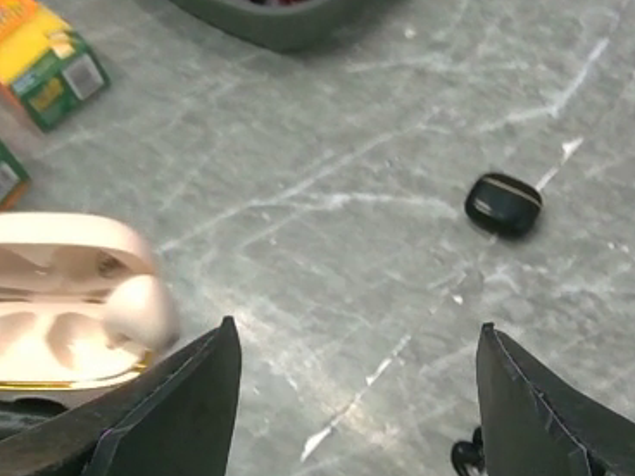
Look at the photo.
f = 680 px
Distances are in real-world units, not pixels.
Prompt: what is distance between the spot at pixel [623, 380] and the spot at pixel [157, 131]
Response: 0.405 metres

Prompt: closer to camera: the small black earbud at [468, 457] or the spot at pixel [297, 61]?
Response: the small black earbud at [468, 457]

Prompt: Please report the distance between the lens and the black oval case at [504, 204].
Response: 0.480 metres

